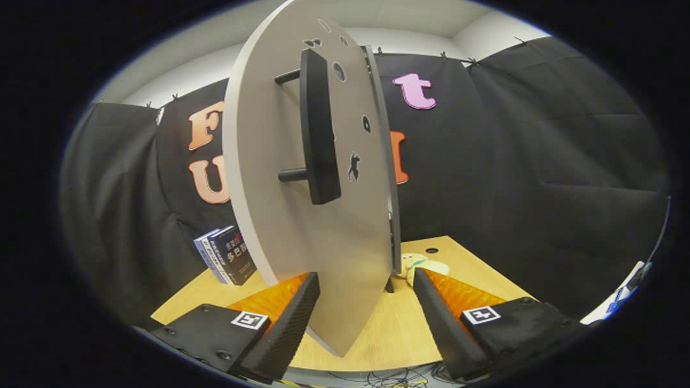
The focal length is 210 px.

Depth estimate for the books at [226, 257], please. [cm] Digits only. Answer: 64.0
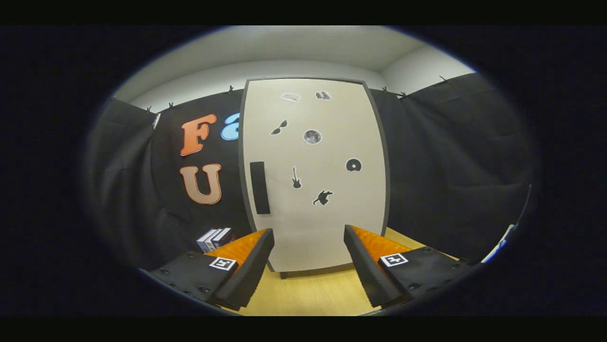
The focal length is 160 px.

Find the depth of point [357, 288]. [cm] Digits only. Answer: 42.9
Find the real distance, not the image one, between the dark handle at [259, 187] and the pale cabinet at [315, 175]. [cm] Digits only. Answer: 14.7
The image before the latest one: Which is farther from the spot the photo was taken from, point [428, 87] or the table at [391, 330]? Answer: point [428, 87]
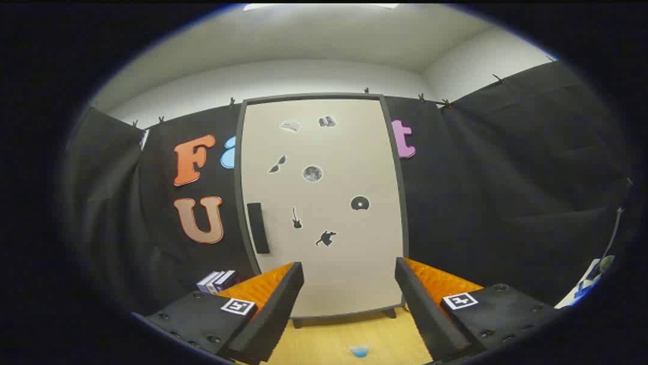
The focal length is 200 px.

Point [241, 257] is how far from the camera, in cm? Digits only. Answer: 98.7
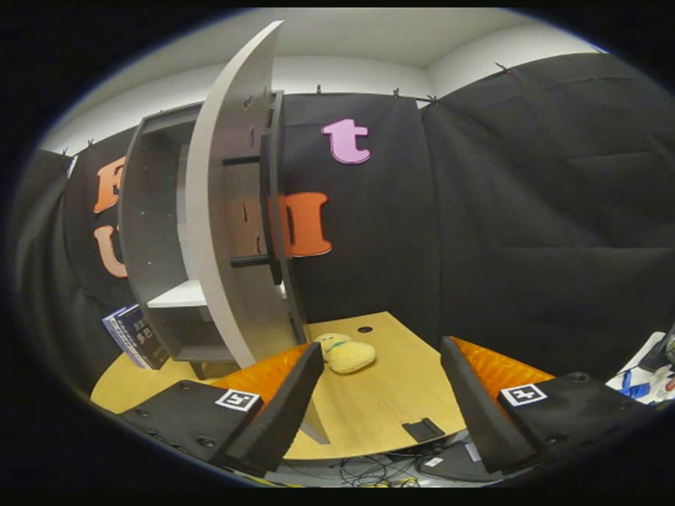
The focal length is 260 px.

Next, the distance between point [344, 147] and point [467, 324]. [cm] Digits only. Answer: 115.7
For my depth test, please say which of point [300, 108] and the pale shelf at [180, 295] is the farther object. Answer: point [300, 108]
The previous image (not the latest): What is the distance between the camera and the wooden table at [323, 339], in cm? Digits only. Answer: 45.8
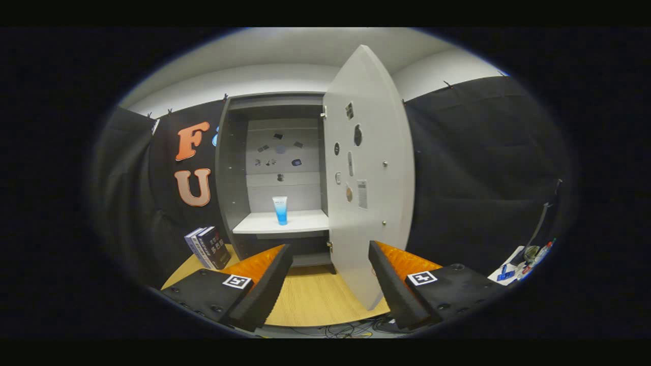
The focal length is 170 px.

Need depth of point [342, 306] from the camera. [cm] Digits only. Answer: 45.0
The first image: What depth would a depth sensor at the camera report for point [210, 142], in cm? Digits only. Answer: 96.7
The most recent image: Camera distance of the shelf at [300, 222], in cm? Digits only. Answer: 67.1
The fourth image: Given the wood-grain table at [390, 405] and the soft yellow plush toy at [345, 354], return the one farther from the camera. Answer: soft yellow plush toy
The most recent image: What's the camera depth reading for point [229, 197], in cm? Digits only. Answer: 55.6
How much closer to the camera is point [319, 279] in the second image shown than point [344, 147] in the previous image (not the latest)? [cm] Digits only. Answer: 63.1
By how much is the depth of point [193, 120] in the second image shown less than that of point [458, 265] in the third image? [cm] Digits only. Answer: 17.1
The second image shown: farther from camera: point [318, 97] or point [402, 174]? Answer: point [402, 174]
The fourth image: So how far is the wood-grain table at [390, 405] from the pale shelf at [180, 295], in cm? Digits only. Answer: 63.0
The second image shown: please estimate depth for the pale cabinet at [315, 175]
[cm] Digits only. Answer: 40.1
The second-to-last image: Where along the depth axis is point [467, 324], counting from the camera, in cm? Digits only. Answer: 108.6
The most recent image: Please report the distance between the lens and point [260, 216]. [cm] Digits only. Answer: 74.9
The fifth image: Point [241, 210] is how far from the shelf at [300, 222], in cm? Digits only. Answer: 28.1
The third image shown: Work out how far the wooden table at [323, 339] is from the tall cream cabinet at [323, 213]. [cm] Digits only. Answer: 51.8
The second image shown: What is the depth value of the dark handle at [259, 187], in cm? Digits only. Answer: 37.3
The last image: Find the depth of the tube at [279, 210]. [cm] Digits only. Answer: 63.1
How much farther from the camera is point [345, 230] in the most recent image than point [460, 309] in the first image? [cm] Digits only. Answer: 39.1
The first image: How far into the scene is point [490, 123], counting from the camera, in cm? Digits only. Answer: 96.2
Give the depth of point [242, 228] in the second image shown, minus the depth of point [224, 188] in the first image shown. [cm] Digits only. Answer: -14.6
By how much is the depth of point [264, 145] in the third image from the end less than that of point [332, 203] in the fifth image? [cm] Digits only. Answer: 9.5
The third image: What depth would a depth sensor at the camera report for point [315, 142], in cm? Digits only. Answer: 49.0
